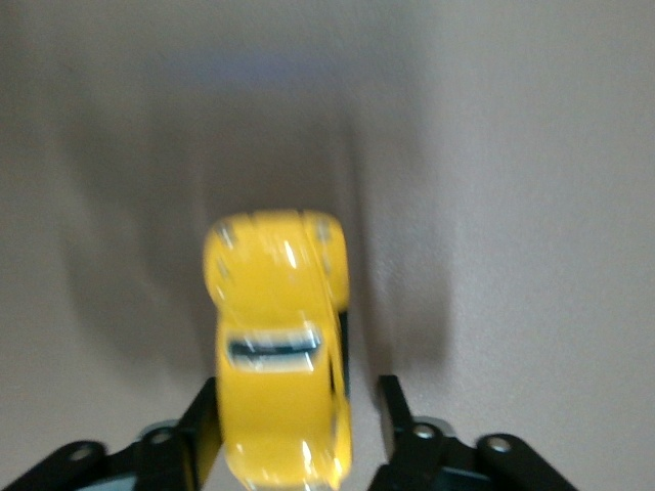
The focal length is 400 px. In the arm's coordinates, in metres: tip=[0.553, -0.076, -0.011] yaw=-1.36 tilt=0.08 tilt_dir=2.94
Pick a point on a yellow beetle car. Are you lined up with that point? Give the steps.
Yellow beetle car: pixel (279, 347)
Where the gripper would land: (304, 391)
Gap right in the picture ≈ -0.002 m
Gap up in the picture ≈ 0.039 m
Picture right, in the arm's axes = (cos(yaw), sin(yaw)) = (cos(-1.36), sin(-1.36)) = (0.209, -0.978)
Picture up, in the arm's axes = (-sin(yaw), cos(yaw)) = (0.978, 0.209)
Move = gap right · picture right + gap up · picture up = -0.002 · (0.209, -0.978) + 0.039 · (0.978, 0.209) = (0.038, 0.010) m
Target = tip + move = (0.553, -0.076) + (0.038, 0.010) = (0.591, -0.066) m
Distance to move = √(0.038² + 0.010²) = 0.039 m
Lined up (within 0.02 m)? 0.039 ≥ 0.02, so no
